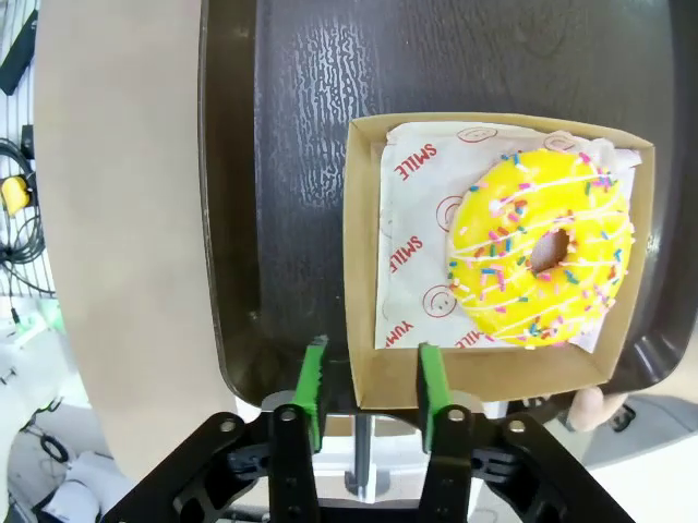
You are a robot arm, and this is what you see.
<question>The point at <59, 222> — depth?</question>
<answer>The camera is 15.5 inches from the point at <59, 222>.</answer>
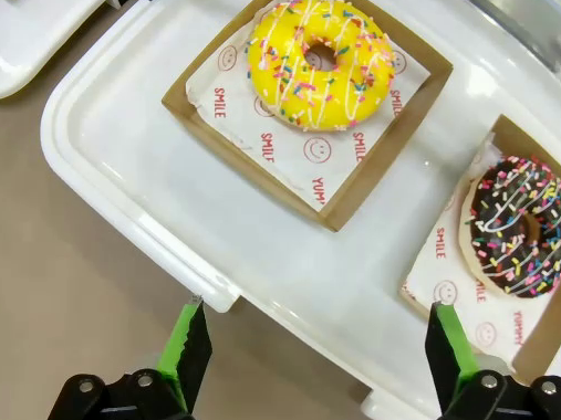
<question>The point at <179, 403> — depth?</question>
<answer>The camera is 3.3 inches from the point at <179, 403>.</answer>
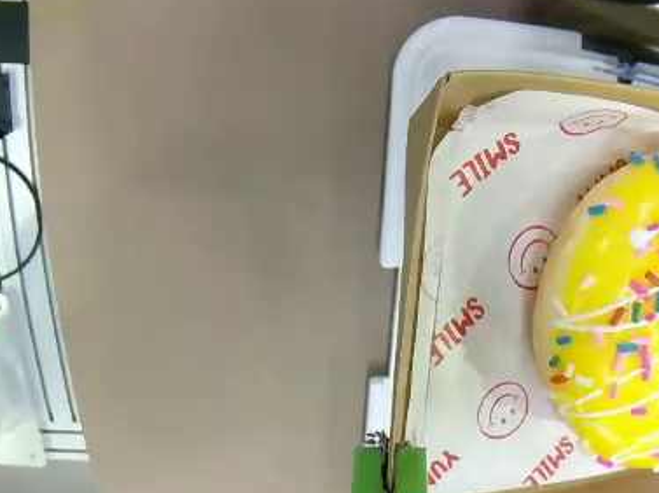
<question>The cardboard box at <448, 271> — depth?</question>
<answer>The camera is 6.6 inches from the cardboard box at <448, 271>.</answer>
